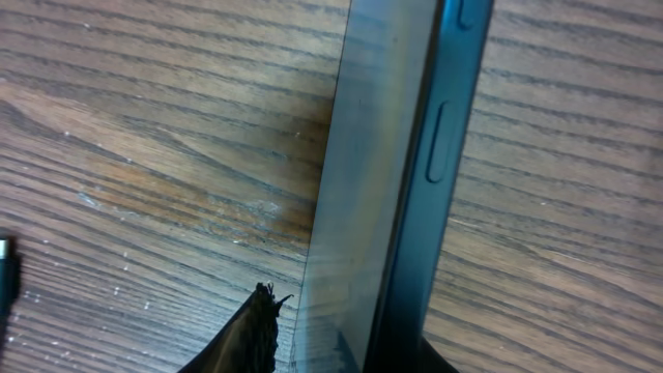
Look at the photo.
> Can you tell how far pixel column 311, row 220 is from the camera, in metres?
0.125 metres
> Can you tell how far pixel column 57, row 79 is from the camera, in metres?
0.118 metres
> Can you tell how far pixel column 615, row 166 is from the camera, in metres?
0.120 metres
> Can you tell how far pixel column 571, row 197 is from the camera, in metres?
0.122 metres
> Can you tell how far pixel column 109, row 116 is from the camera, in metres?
0.120 metres
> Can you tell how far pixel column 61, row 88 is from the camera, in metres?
0.119 metres
